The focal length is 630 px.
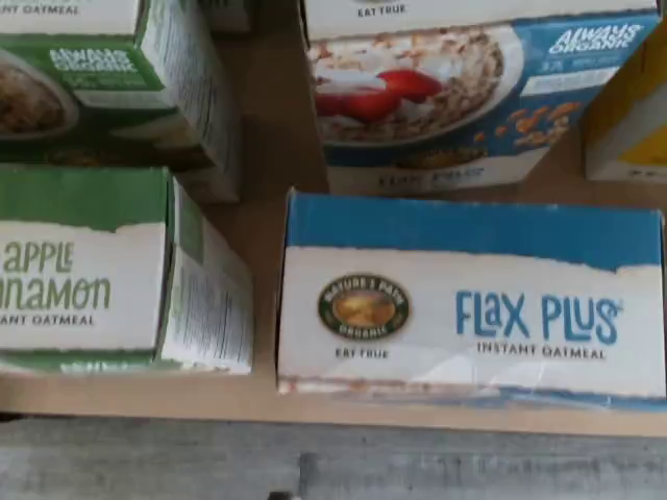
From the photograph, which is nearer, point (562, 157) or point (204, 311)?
point (204, 311)

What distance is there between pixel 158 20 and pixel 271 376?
230 mm

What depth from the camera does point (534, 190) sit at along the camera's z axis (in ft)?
1.368

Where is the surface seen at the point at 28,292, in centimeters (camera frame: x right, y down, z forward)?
(-10.0, 1.0, 20.2)

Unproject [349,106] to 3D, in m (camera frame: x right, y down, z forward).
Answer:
(0.003, -0.066, 0.267)

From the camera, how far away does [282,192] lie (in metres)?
0.418

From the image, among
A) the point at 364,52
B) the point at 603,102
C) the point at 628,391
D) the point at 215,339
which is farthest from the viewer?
the point at 603,102

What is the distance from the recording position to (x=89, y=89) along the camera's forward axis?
25.1cm

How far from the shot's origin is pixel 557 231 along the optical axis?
0.205 metres

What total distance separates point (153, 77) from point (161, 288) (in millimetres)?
89

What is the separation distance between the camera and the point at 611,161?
0.380 metres

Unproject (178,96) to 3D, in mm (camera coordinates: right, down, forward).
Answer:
(-69, -70, 267)

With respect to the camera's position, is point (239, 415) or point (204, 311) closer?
point (204, 311)

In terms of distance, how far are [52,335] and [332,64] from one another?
5.27 inches

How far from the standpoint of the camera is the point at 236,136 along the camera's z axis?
0.395m

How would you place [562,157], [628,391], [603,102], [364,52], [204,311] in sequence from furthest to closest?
1. [562,157]
2. [603,102]
3. [204,311]
4. [364,52]
5. [628,391]

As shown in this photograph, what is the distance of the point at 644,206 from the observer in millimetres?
414

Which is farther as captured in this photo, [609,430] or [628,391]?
[609,430]

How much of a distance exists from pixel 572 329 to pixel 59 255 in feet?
0.542

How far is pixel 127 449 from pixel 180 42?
32.0 centimetres

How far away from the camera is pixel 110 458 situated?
46.7 cm

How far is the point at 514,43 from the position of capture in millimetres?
228
